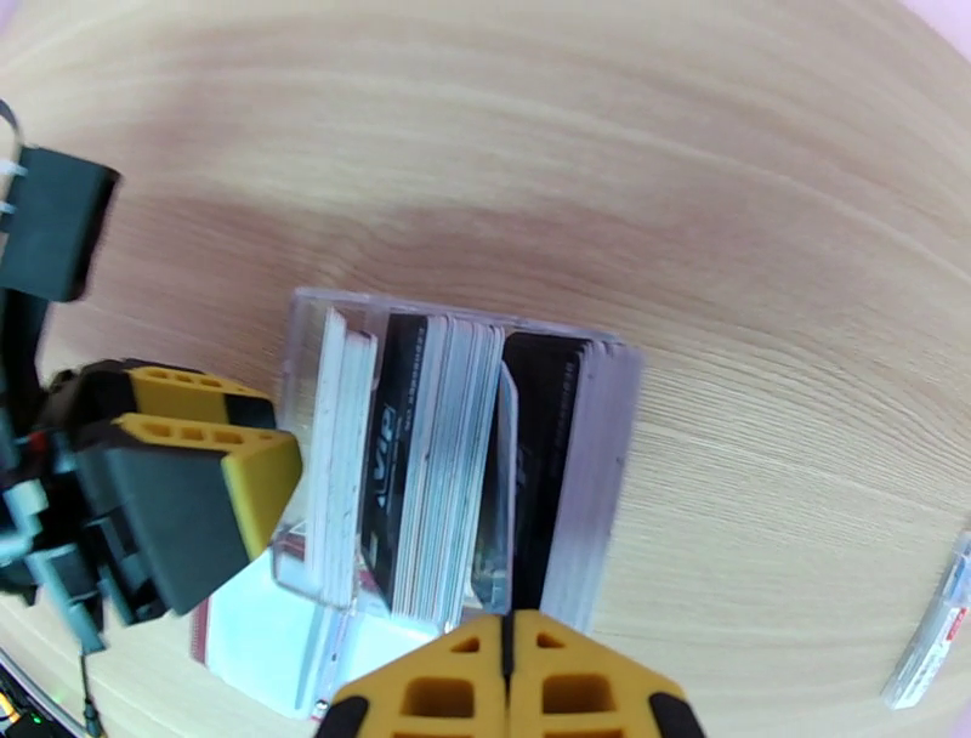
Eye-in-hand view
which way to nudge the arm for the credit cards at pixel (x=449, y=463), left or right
Left for the credit cards at pixel (x=449, y=463).
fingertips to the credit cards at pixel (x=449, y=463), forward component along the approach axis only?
0.049 m.
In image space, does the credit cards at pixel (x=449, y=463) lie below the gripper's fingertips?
No.
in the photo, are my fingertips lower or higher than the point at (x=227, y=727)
In the photo, the fingertips appear higher than the point at (x=227, y=727).
